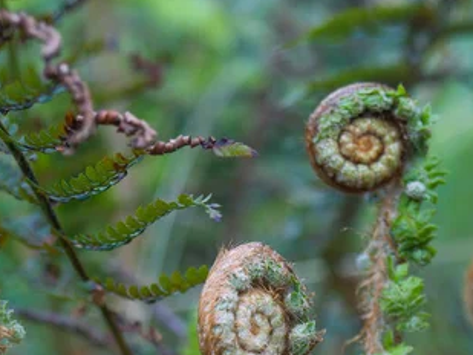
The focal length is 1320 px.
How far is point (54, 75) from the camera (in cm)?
32.7
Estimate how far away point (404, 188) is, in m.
0.367
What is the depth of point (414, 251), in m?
0.367
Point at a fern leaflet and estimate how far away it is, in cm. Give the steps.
Position in the image: (141, 222)
Edge pixels: (75, 245), (208, 198)
Size in the image = sqrt((208 - 75)^2 + (245 - 198)^2) = 141 px
Physical size: about 3.8 cm
Distance from the camera = focal length * physical size / size in the image = 1320 * 3.8 / 141 = 35.6 cm
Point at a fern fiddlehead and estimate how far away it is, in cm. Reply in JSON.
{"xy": [380, 170], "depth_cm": 35.7}
